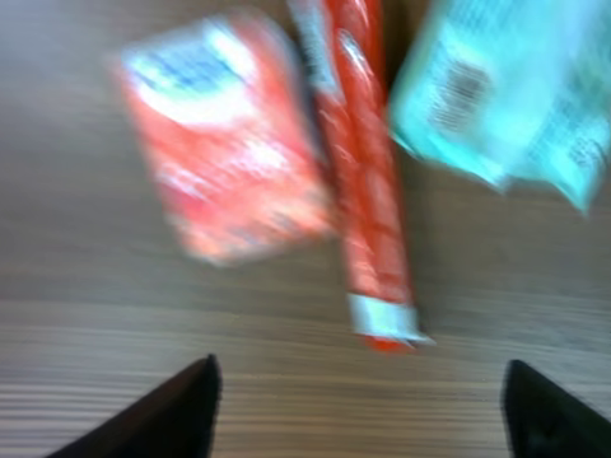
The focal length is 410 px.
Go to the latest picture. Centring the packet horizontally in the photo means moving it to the left.
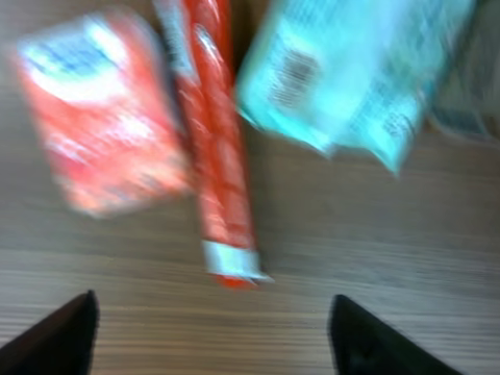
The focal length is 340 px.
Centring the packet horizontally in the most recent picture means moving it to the left.
